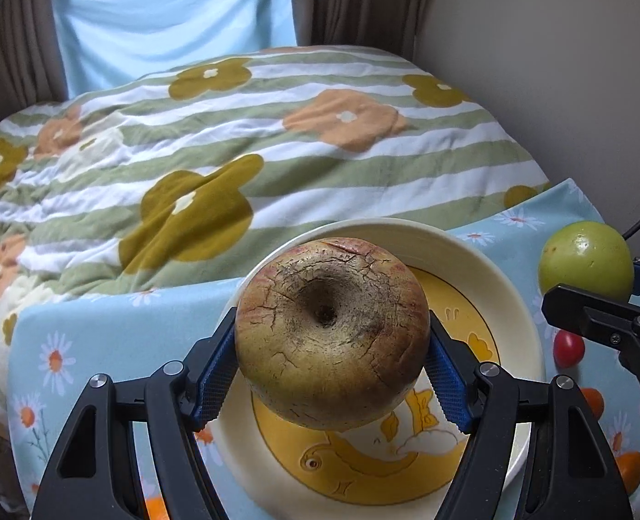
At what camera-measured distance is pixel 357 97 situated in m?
0.640

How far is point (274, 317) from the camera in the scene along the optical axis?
82 mm

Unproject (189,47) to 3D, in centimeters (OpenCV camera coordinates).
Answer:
(-59.2, -91.2, 88.2)

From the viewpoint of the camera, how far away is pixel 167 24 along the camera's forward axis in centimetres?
74.6

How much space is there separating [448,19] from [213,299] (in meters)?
1.254

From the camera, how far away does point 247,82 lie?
0.662m

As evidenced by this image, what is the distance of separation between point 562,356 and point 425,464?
13.8 cm

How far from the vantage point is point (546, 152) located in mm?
620

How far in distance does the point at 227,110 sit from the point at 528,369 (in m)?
0.732

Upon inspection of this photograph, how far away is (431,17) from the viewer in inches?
31.08

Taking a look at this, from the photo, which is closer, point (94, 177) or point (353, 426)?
point (353, 426)

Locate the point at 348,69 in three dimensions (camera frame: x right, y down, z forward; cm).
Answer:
(8.6, -60.0, 74.7)

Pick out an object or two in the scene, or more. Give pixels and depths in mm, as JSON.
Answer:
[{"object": "russet apple", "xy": [332, 339], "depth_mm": 77}, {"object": "cream plate", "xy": [478, 283], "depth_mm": 173}]

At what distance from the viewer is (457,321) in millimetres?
175

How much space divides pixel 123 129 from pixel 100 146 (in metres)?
0.079

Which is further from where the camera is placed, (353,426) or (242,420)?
(242,420)

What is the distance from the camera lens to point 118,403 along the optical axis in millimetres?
58
